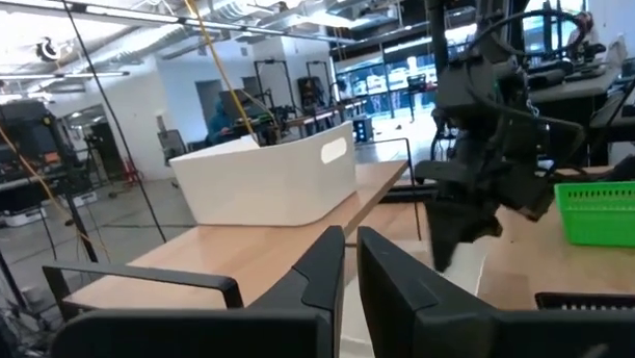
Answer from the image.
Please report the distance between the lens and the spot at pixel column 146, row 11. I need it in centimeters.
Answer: About 387.8 centimeters.
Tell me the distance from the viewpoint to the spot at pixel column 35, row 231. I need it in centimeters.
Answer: About 354.8 centimeters.
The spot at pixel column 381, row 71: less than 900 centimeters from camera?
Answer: Yes.
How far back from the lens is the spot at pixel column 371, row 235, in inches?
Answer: About 3.7 inches.
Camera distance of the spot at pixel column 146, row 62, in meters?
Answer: About 4.791 meters.
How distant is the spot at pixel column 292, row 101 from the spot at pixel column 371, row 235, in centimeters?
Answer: About 482.0 centimeters.
